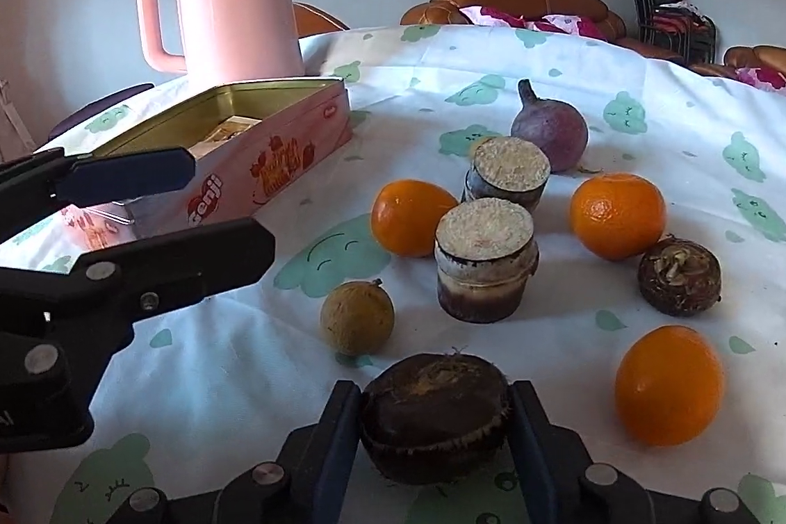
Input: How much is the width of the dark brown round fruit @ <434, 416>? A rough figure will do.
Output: Around 0.04 meters
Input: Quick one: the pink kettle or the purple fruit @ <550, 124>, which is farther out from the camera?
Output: The pink kettle
